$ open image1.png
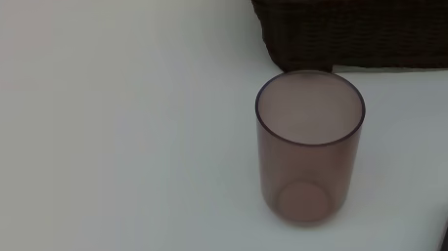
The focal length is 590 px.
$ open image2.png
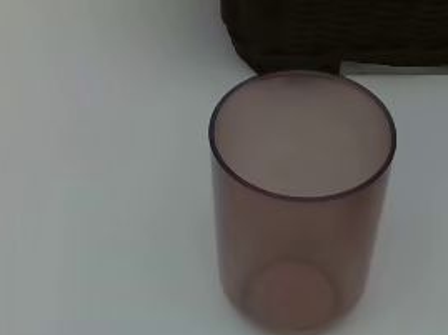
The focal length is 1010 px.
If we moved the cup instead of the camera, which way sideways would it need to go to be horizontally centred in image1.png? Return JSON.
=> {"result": "left"}
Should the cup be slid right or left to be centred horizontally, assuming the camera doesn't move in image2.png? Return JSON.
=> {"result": "left"}
